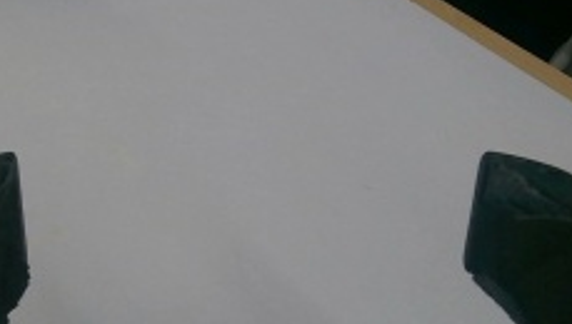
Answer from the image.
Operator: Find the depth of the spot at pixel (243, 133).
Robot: approx. 26.0 centimetres
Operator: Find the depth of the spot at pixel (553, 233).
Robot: approx. 8.2 centimetres
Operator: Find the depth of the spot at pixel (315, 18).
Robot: approx. 37.7 centimetres
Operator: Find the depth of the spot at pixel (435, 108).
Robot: approx. 34.0 centimetres
